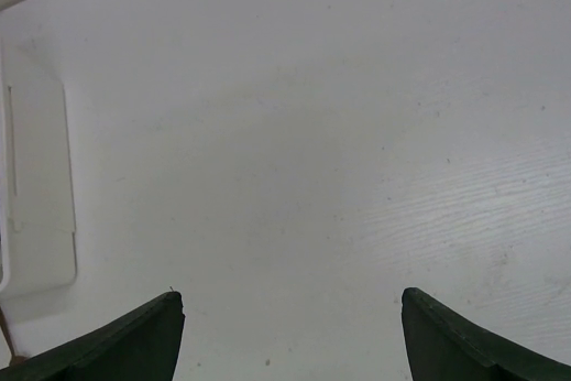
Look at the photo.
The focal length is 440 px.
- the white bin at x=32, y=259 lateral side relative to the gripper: Left
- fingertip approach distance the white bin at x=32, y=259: 6.6 inches
